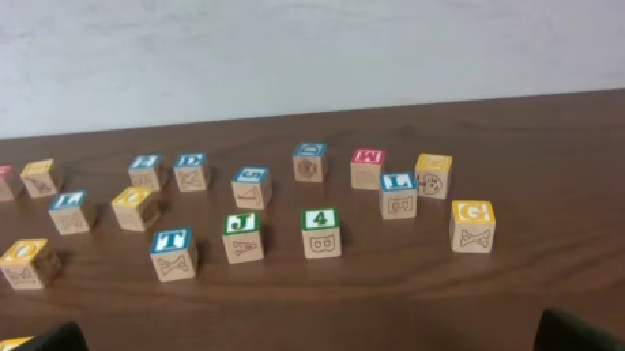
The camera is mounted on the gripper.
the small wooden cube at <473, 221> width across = 3 cm
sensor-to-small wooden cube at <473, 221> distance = 34 cm
